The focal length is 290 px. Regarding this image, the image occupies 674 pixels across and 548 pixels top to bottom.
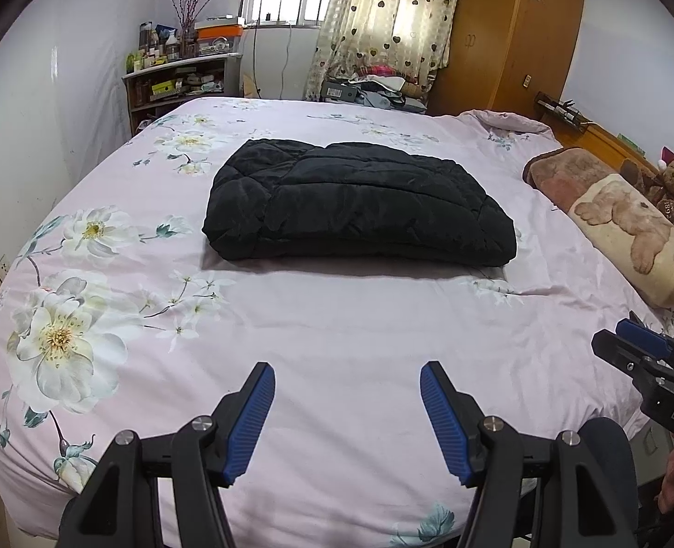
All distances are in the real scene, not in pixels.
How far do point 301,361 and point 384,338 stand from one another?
98 mm

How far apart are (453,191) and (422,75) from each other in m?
1.794

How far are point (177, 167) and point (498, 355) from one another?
659mm

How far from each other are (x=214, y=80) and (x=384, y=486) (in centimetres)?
192.4

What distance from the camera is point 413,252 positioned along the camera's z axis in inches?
14.92

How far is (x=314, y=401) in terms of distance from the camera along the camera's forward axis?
0.249 m

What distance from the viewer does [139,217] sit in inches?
14.68

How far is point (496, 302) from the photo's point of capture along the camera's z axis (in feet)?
1.258

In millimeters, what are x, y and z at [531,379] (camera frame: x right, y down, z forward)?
(251, 132, 289)

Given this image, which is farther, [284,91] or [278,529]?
[284,91]

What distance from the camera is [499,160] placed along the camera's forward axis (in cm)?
93.1

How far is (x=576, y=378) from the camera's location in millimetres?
290

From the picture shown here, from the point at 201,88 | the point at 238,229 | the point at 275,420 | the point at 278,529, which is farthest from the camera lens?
the point at 201,88

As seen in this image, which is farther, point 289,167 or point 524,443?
point 289,167

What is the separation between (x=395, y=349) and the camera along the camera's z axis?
0.996ft

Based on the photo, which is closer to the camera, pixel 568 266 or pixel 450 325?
pixel 450 325

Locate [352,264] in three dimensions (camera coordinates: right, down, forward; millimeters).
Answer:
(22, -13, 387)

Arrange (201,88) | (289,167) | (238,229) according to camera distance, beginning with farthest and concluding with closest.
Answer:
(201,88) → (289,167) → (238,229)

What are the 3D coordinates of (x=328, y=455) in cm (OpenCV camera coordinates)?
(-0.9, 15.8, 21.5)

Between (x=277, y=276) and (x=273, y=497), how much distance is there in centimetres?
25.1

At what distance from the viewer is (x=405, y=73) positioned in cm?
159.7

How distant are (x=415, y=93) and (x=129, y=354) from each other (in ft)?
6.501

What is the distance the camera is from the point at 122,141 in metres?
1.232
